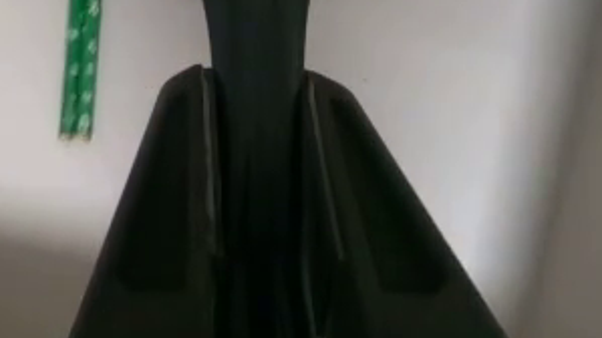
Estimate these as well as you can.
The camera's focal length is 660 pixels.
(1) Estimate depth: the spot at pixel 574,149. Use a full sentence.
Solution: The distance from the camera to the spot at pixel 574,149 is 30.1 cm.
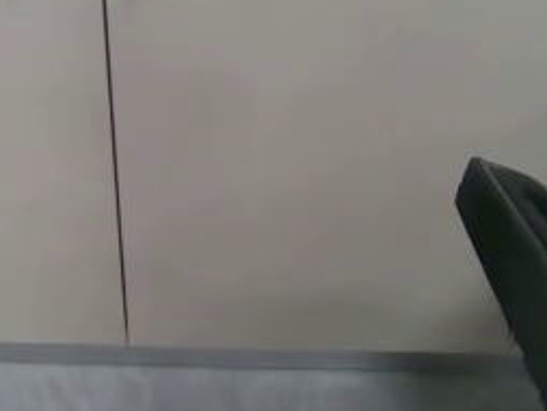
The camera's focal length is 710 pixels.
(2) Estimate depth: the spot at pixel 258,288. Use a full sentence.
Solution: The distance from the camera to the spot at pixel 258,288 is 72.0 cm.
